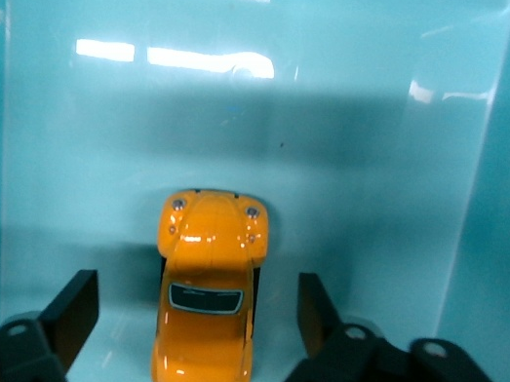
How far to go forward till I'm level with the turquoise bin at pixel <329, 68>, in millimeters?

12 mm

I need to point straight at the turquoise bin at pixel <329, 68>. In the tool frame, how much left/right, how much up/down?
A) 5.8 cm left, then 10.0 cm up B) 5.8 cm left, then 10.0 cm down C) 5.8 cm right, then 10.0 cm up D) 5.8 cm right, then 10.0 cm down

C

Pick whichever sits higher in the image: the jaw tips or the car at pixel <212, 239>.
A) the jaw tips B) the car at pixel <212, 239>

B

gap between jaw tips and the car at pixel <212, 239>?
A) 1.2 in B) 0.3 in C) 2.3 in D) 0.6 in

A

